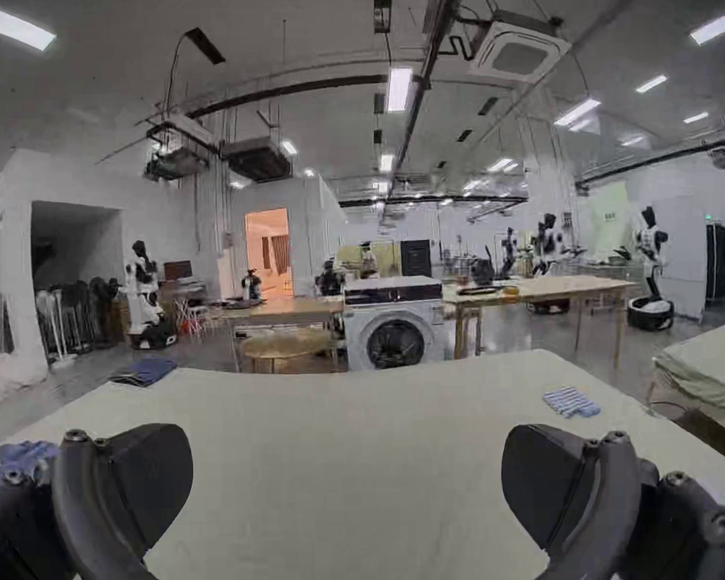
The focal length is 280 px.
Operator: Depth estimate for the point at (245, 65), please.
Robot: 152.0 in.
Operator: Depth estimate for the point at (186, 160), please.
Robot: 181.3 in.
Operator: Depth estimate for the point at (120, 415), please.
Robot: 24.8 in.
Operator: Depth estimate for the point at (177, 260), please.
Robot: 205.7 in.
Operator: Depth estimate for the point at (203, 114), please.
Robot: 136.6 in.
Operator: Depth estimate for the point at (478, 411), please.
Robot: 28.4 in.
